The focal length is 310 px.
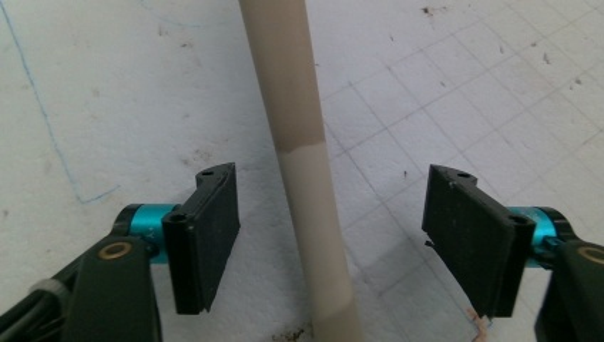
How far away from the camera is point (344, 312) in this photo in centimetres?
9.3

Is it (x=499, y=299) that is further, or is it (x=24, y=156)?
(x=24, y=156)

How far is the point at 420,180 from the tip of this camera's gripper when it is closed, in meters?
0.036

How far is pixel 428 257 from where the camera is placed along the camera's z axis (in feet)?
0.348

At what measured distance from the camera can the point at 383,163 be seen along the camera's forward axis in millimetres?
119

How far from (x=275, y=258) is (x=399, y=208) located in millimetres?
48

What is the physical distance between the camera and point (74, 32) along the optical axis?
13.5cm

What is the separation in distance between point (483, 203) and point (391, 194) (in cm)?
4.4

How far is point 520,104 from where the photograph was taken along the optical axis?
0.435ft

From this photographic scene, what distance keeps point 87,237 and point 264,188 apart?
2.39 inches

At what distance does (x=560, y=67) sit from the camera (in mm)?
142

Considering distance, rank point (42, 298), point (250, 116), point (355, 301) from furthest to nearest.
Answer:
point (250, 116) → point (355, 301) → point (42, 298)

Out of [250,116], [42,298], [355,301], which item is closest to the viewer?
[42,298]

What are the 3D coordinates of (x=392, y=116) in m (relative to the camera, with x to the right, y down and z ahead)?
(0.037, -0.023, 0.127)

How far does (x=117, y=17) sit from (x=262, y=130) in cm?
8.9

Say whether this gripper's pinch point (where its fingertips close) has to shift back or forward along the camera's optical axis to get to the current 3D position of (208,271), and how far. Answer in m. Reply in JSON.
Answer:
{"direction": "back", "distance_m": 0.042}

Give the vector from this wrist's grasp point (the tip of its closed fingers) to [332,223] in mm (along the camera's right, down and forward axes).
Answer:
(-1, 7, -28)

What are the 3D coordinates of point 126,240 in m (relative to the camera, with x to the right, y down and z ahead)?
(-0.037, 0.015, 0.065)

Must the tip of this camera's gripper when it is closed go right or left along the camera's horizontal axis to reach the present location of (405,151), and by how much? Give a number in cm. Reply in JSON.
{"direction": "right", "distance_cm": 3.1}

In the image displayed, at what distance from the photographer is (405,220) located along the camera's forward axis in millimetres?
110

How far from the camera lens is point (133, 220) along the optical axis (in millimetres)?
72

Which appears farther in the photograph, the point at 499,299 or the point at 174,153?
the point at 174,153

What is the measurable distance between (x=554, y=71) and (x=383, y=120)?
8.8cm

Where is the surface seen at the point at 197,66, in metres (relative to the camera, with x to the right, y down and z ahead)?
(-0.045, -0.045, 0.131)

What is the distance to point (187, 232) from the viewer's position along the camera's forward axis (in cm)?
6.4

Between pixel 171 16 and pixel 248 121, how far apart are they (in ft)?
0.222
